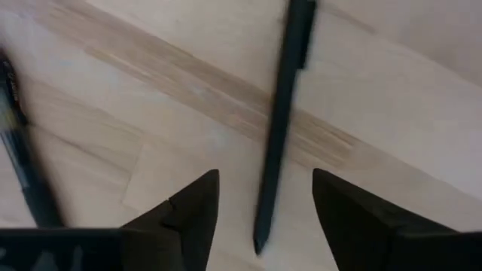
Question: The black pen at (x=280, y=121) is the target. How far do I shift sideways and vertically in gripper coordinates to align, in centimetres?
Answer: right 0.8, then up 2.2

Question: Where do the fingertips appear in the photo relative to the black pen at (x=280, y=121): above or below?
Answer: below

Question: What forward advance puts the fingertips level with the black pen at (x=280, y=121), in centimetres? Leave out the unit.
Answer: 1.5

